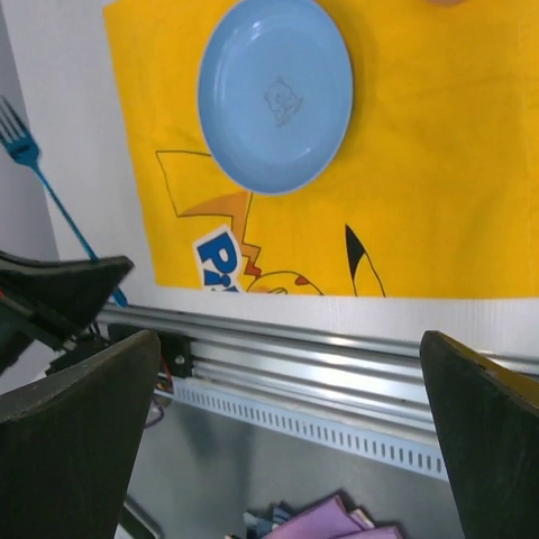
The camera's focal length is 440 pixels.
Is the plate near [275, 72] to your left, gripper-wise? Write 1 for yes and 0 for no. 1
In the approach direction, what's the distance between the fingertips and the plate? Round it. around 38 cm
